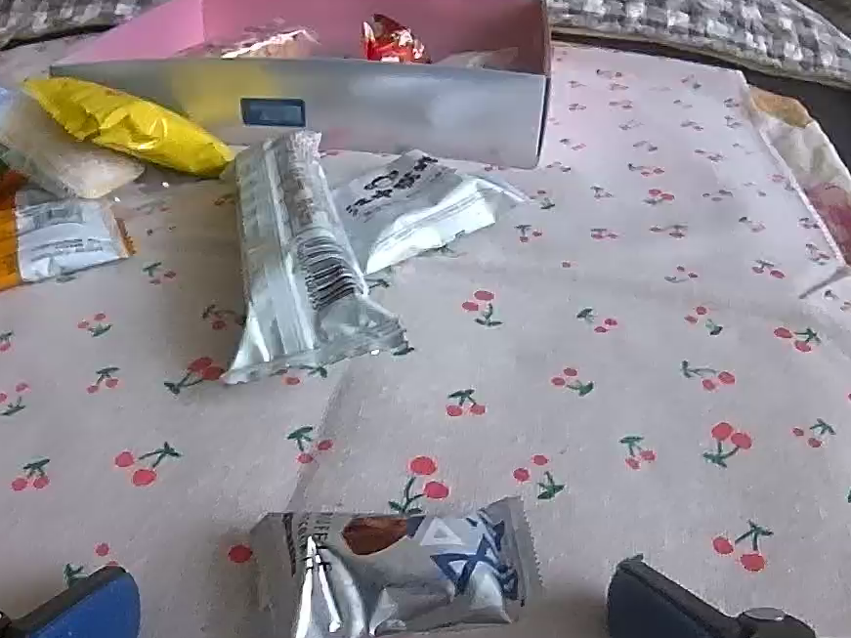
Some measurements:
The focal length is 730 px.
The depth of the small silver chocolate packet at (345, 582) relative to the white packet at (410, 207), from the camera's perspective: closer.
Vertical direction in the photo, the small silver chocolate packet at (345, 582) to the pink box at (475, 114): up.
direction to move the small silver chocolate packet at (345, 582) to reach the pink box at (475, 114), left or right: right
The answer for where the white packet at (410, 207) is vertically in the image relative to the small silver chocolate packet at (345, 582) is up.
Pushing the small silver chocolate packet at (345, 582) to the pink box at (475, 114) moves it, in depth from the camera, farther
